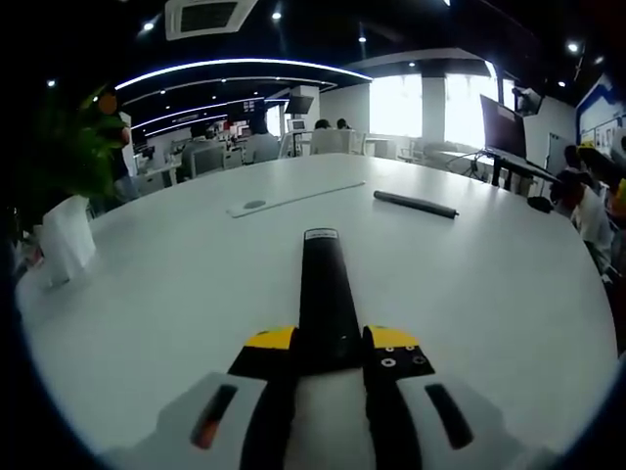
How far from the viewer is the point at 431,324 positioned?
12.3cm

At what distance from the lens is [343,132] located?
2.585 m

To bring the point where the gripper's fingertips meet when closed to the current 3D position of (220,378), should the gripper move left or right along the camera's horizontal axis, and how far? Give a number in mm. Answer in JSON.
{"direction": "left", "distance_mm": 38}

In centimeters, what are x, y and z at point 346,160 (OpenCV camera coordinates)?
(8.3, -32.2, 81.1)

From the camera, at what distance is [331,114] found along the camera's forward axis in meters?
5.579

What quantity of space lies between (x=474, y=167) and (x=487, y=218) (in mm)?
477

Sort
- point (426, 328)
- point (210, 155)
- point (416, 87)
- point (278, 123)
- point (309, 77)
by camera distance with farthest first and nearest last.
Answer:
point (278, 123)
point (309, 77)
point (416, 87)
point (210, 155)
point (426, 328)

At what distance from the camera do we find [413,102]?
3.724 metres

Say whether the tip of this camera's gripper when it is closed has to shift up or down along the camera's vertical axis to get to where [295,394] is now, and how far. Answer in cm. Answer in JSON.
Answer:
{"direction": "down", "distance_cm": 3.3}

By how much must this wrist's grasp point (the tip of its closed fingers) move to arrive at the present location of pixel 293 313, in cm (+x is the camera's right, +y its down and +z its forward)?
(-2.1, 0.4, 1.5)

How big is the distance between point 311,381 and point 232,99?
7.366 metres

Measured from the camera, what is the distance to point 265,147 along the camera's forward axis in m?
2.245

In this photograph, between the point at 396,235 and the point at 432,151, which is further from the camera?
the point at 432,151

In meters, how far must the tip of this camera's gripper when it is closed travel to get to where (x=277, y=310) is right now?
0.039

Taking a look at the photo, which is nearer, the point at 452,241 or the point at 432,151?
the point at 452,241

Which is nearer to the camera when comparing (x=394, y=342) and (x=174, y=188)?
(x=394, y=342)

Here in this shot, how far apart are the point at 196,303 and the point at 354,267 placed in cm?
14.6

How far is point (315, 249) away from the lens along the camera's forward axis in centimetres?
18.4

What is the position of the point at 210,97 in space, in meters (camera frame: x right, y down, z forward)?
(-3.544, -4.289, 4.455)

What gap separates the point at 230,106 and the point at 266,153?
1396mm

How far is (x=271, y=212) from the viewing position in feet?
1.026

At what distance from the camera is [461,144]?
330.5 centimetres

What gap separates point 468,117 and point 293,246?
4.705m

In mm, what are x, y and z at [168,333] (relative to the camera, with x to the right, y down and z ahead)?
(-122, 74, 111)

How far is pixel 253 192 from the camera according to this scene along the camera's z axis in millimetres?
426

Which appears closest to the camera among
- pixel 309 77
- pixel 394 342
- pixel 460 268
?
pixel 394 342

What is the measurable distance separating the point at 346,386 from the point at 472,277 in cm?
15.3
